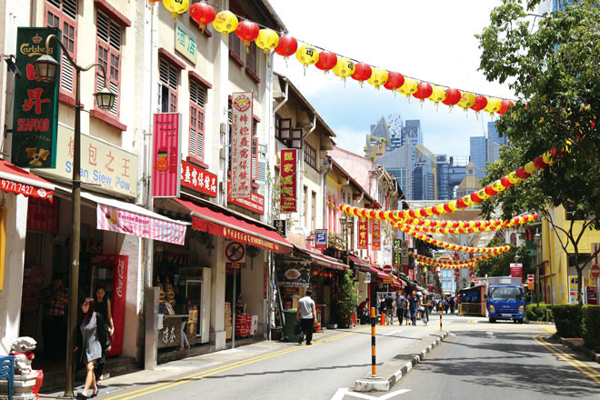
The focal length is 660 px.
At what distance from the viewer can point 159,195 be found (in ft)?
47.7

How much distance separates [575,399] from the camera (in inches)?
403

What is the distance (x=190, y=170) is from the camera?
54.7ft

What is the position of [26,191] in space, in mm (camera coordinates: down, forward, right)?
(-122, 9359, -3872)

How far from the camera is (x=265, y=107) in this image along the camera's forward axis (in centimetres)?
2417

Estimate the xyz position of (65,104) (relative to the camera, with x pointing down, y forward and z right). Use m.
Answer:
(-1.74, 11.99, -4.25)

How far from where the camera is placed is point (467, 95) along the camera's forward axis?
1670 centimetres

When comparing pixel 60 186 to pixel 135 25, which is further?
pixel 135 25

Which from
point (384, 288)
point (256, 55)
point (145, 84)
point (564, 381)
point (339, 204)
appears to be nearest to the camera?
point (564, 381)

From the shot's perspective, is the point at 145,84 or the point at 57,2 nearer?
the point at 57,2

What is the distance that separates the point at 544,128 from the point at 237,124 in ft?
28.2

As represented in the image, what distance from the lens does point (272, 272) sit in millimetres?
23484

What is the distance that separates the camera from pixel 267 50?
1392cm

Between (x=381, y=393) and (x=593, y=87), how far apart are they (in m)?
8.28

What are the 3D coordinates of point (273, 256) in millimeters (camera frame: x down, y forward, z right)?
(2037, 23672, -961)

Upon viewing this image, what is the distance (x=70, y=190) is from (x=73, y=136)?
108cm

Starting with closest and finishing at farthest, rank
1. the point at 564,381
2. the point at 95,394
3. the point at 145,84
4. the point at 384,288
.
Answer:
the point at 95,394 < the point at 564,381 < the point at 145,84 < the point at 384,288

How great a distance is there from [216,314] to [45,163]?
931cm

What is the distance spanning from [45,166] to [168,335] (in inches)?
239

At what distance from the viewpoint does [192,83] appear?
59.8 ft

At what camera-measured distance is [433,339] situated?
69.4ft

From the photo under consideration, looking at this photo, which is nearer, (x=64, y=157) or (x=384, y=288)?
(x=64, y=157)

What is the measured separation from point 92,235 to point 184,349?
3704 mm
